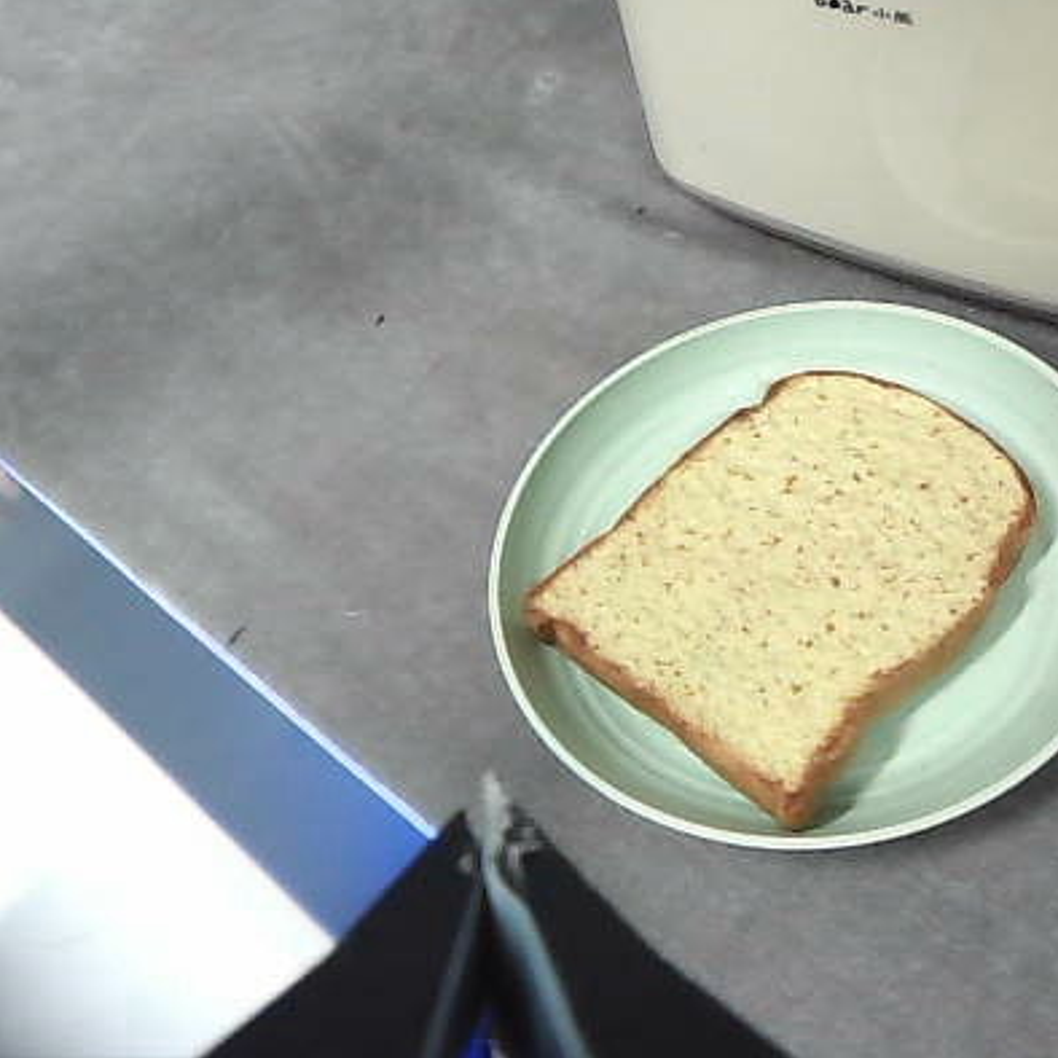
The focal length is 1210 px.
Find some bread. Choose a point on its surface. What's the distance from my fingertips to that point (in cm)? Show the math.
Where the fingertips would meet: pixel (490, 839), depth ≈ 13.4 cm
Bread: pixel (812, 562), depth ≈ 37.5 cm
Ahead = object depth - fingertip depth = 37.5 - 13.4 = 24.1 cm
Right of the fingertips ≈ 9.9 cm
Down from the fingertips ≈ -3.9 cm
Distance = √(ahead² + right² + down²) = √(24.1² + 9.9² + (-3.9)²) = 26.3 cm
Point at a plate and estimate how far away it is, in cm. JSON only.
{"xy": [997, 715], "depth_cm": 35.1}
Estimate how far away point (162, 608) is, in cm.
47.7
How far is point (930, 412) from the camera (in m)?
0.39
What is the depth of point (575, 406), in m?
0.43
